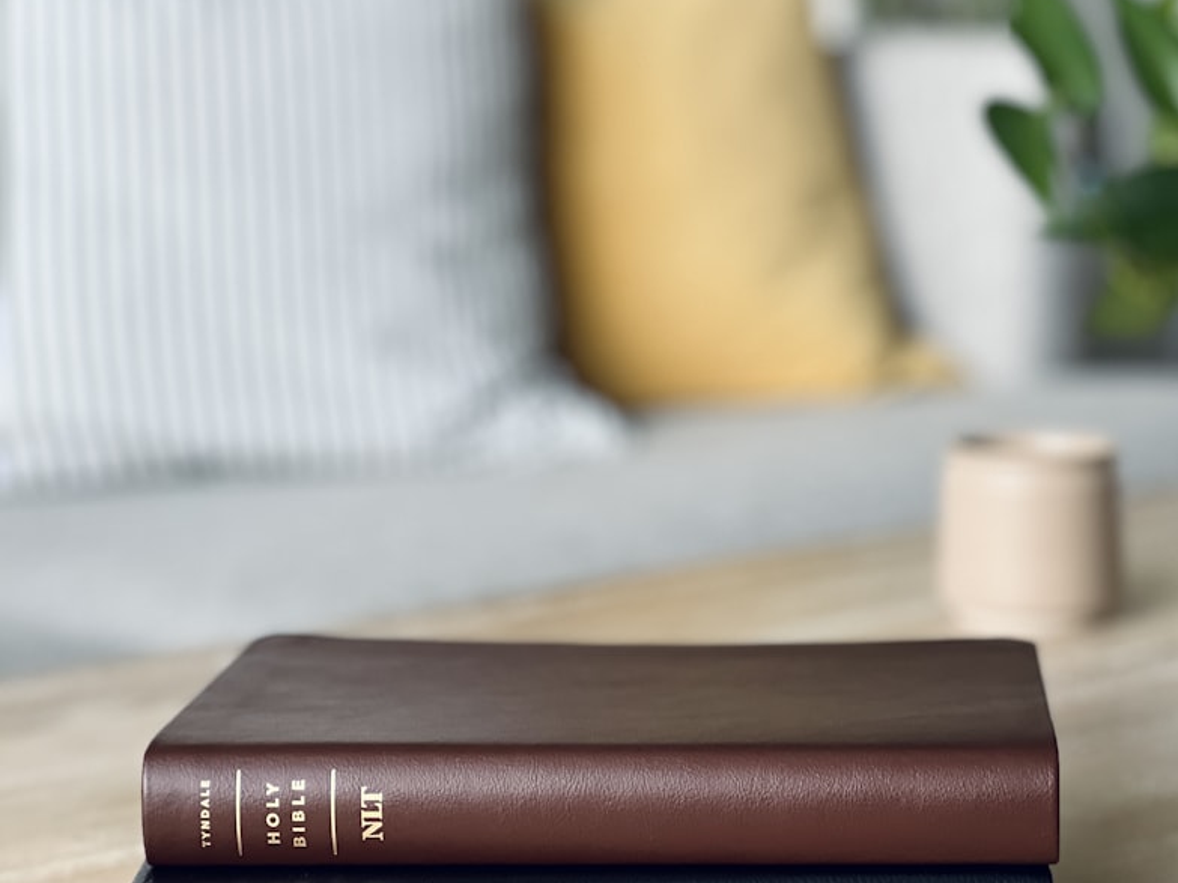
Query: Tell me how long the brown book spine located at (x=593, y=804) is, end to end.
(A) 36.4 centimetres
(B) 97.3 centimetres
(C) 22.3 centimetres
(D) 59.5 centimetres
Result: C
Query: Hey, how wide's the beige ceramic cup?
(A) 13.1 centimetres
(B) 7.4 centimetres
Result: B
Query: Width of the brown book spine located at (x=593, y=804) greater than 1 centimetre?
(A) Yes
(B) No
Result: A
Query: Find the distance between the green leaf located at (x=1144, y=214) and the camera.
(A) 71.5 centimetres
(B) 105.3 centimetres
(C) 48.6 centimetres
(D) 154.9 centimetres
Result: B
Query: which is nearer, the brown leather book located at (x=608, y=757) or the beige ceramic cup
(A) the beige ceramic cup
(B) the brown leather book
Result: B
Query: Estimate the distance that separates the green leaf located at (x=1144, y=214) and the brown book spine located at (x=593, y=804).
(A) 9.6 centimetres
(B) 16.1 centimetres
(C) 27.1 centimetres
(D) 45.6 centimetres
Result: D
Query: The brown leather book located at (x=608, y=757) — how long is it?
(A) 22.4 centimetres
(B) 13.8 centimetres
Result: A
